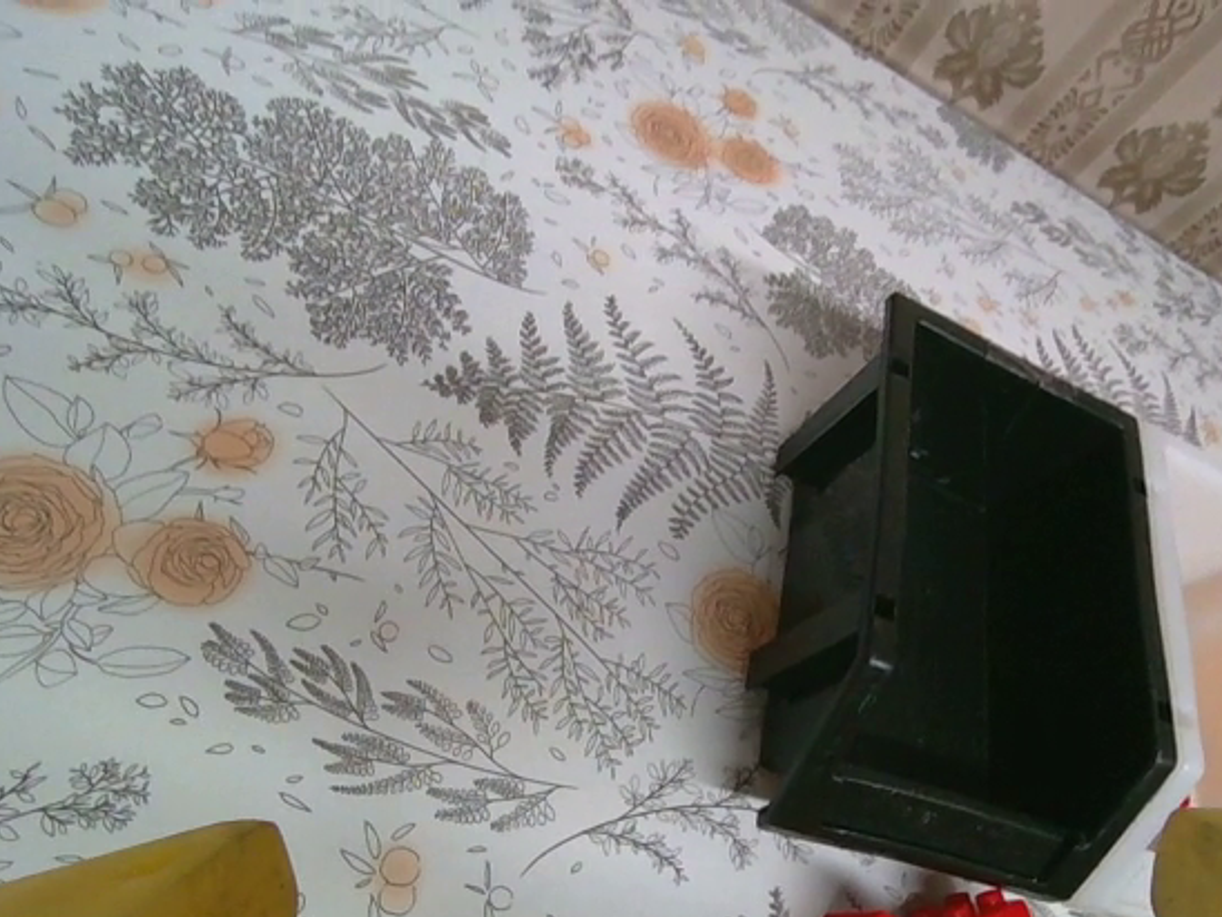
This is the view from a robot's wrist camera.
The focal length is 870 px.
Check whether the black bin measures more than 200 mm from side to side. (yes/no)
no
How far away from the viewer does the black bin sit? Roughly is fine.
341 mm
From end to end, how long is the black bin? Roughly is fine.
182 mm
